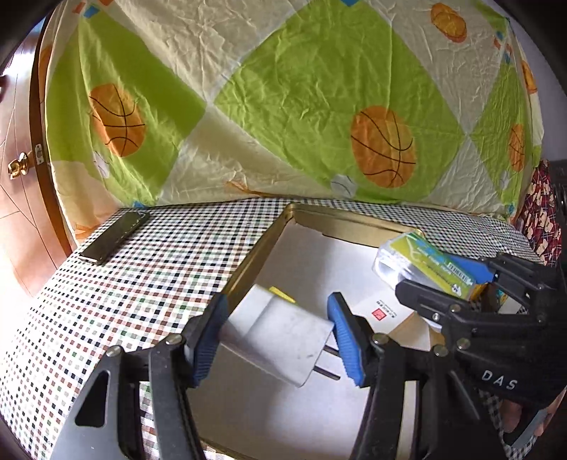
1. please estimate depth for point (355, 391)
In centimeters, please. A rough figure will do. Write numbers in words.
Thirteen centimetres.
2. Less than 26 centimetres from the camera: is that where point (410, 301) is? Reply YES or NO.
YES.
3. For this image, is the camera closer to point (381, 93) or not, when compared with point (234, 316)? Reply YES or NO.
NO.
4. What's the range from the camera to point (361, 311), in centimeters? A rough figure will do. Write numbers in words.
Seventeen centimetres.
